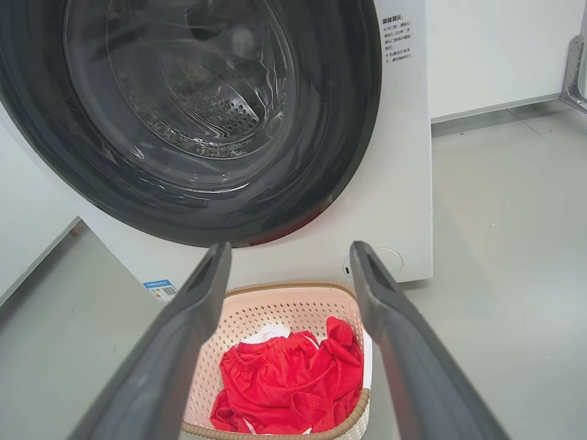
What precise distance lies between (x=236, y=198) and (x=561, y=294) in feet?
1.881

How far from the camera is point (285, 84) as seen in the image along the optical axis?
39.0 cm

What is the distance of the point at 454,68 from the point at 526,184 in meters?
0.406

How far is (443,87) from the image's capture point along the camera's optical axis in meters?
0.928

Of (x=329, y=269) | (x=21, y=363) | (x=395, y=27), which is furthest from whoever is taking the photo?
(x=21, y=363)

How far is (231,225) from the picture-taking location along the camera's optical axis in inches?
18.67

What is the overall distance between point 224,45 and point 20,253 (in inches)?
39.61

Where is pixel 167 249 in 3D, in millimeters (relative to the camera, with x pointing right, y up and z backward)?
(-237, -56, -567)

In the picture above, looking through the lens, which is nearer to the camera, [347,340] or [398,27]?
[398,27]

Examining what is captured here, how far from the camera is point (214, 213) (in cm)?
47.6

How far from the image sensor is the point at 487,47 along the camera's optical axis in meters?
0.853

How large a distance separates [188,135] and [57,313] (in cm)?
83.6

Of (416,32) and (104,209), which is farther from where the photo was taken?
(104,209)

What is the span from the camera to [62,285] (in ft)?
3.405

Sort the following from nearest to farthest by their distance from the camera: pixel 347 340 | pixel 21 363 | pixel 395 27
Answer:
pixel 395 27, pixel 347 340, pixel 21 363

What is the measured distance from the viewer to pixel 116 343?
745mm

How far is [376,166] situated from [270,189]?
0.518ft

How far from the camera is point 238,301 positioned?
53.2 centimetres

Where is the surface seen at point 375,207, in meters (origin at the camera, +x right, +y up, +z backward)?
(0.132, 0.020, -0.480)

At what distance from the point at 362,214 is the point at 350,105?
18.2cm

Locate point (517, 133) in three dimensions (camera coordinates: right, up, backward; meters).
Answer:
(0.704, 0.272, -0.932)

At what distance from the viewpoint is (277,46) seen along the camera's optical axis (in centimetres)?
36.4

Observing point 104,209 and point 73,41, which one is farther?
point 104,209
